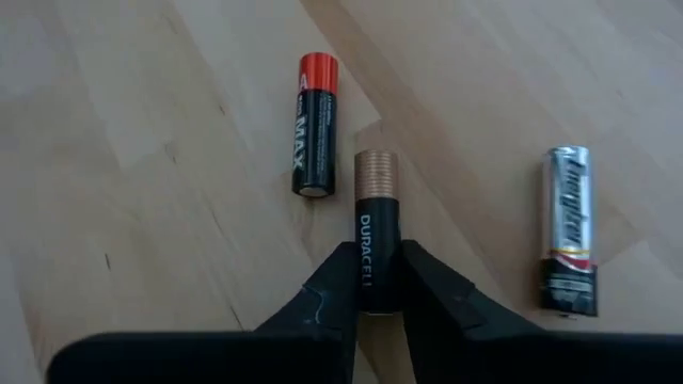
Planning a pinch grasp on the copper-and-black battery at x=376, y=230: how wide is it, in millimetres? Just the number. 13
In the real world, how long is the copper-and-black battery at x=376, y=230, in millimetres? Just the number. 45
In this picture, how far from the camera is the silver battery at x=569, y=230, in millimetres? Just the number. 95
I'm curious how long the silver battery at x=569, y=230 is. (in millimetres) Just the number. 47
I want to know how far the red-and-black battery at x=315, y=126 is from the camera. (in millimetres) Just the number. 107
